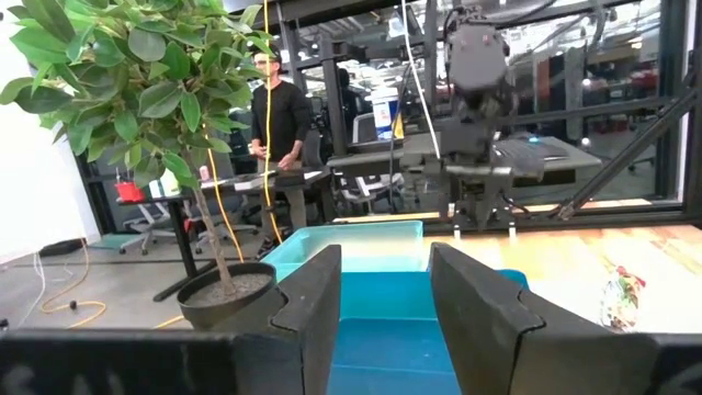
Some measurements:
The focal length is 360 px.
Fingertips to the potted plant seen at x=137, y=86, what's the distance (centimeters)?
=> 29.7 centimeters
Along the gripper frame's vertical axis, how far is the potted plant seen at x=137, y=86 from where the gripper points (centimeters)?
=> 4.5 centimeters up
